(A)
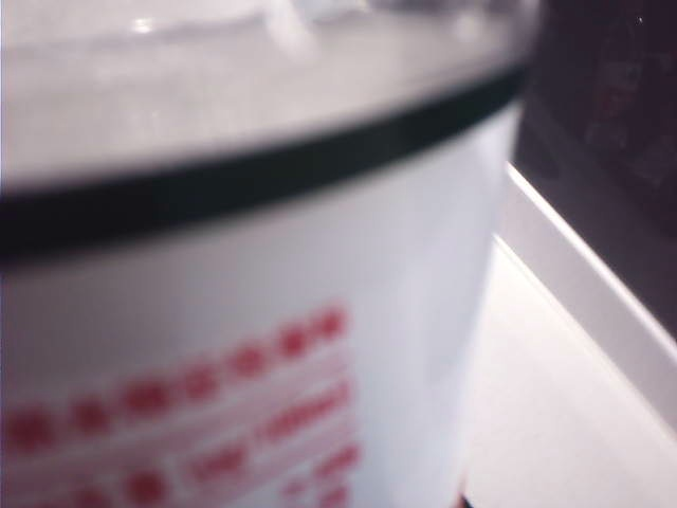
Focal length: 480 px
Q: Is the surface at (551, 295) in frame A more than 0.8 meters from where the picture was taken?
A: nope
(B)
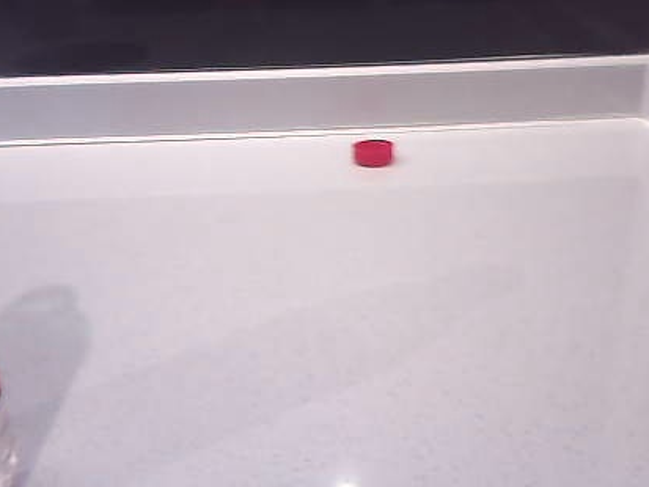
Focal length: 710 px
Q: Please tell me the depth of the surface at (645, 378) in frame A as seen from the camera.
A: about 0.437 meters
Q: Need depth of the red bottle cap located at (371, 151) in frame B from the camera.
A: about 0.546 meters
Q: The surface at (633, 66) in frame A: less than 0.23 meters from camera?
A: nope
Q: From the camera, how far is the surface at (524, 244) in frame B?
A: about 0.415 meters
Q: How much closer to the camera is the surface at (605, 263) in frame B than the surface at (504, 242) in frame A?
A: 0.072 meters
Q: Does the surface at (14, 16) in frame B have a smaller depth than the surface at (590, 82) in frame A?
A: nope
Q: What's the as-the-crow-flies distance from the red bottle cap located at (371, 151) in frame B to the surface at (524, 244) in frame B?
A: about 0.170 meters
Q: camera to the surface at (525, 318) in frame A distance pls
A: about 0.410 meters
